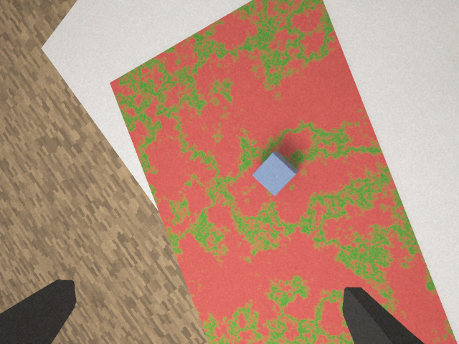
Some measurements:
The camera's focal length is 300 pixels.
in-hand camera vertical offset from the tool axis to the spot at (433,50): 5.0 inches up.
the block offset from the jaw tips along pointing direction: 10.0 inches.
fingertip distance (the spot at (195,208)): 12.9 inches.
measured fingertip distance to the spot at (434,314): 14.6 inches.
